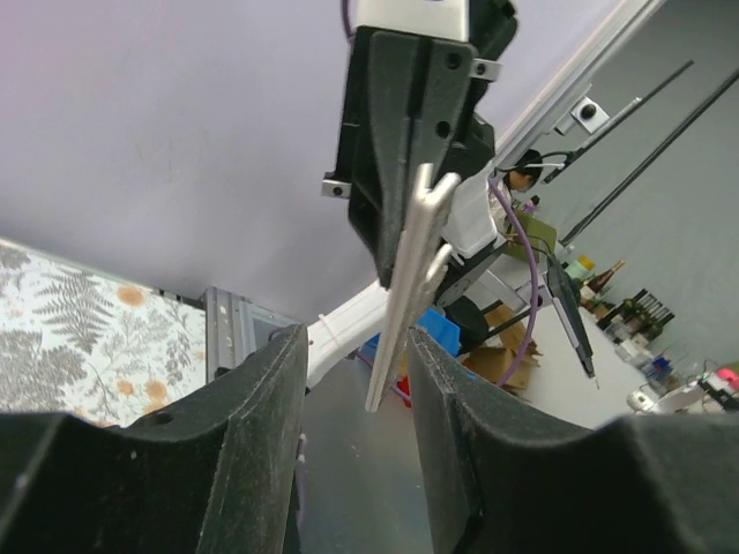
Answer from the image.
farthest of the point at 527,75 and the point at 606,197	the point at 606,197
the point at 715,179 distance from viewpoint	231 cm
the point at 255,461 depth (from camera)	8 cm
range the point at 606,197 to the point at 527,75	220 cm
